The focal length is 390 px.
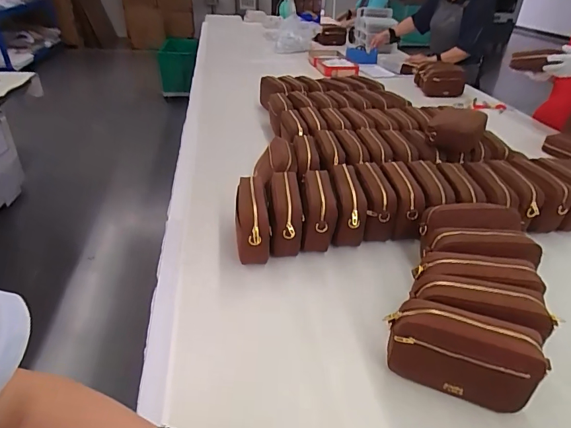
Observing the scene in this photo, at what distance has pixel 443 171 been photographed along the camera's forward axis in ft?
3.06

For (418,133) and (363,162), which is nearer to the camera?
(363,162)

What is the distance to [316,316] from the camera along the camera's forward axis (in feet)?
2.31

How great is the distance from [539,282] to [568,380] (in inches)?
5.75

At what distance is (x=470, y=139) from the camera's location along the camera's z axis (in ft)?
3.23

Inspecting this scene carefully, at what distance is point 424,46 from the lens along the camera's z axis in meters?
2.27

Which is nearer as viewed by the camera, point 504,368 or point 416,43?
point 504,368

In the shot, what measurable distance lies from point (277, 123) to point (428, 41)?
1.41 metres

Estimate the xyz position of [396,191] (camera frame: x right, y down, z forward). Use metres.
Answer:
(0.248, -0.049, 0.874)

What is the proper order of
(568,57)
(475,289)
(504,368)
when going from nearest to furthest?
(504,368) → (475,289) → (568,57)

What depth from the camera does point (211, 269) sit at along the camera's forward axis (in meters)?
0.82

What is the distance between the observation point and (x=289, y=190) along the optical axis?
2.789 ft

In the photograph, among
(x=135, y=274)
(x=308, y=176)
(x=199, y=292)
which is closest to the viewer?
(x=199, y=292)

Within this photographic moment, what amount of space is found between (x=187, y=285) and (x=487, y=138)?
87.4cm

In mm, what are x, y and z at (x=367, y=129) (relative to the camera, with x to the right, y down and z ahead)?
(235, -244, 1128)

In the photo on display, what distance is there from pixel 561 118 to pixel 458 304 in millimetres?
1330

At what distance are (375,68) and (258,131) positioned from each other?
35.07 inches

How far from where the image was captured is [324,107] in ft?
4.26

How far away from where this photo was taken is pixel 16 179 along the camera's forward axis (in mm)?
2171

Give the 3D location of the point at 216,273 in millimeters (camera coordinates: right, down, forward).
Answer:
(-142, 123, 807)

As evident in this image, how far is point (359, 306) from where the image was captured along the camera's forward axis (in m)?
0.70

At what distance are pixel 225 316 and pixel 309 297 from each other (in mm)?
159

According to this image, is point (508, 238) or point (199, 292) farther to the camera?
point (199, 292)
